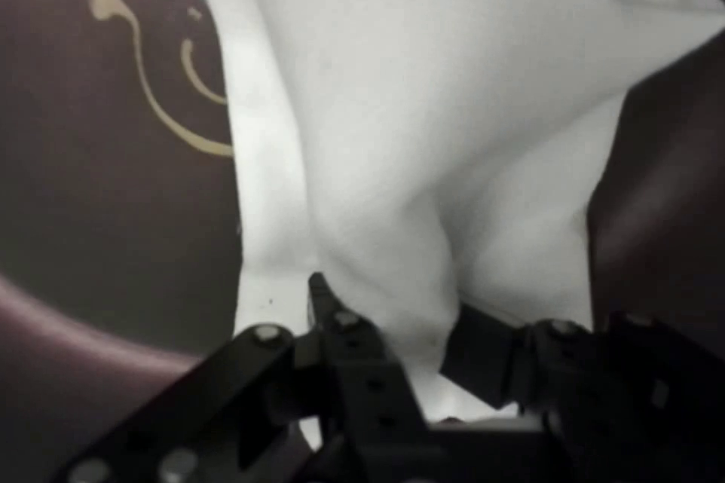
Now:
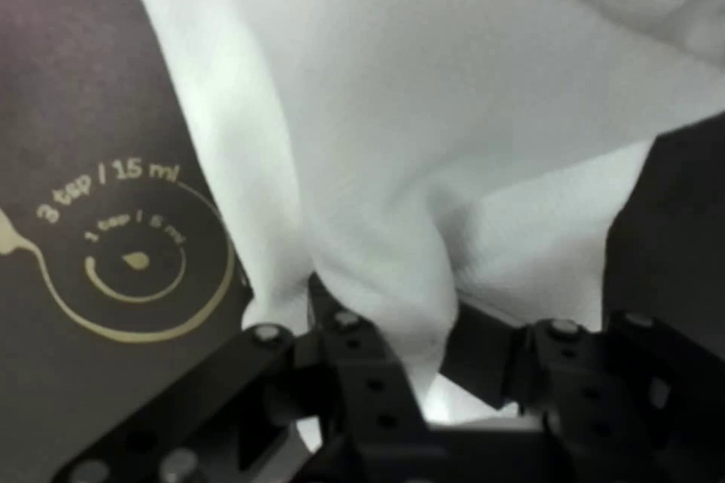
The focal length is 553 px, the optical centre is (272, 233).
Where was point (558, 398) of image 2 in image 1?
on the gripper
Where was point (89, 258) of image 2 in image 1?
[192, 46]
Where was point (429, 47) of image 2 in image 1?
out of view
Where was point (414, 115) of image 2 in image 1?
out of view
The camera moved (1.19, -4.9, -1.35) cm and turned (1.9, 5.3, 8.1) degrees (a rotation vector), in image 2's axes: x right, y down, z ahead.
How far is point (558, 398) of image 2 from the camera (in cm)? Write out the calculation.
Same point in image 1: it moves with the camera, so can't triangulate
Depth ≈ 9.3 cm
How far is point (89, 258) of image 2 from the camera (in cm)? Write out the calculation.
Same point in image 1: (192, 46)
Lens distortion: small
Corrected for the turn = (192, 46) rotated by (-1.9, -5.3, -8.1) degrees = (115, 79)
Parallax in y = 79 - 258 = -179 px
Pixels from centre = 79 - 233 = -154 px
Depth = (focal length × move down - pixels from centre × move ahead) / parallax = (553 × (-4.9) - (-154) × (-1.35)) / (-179) = (-2709.7 - 207.9) / (-179) = -2917.6 / (-179) = 16.3 cm
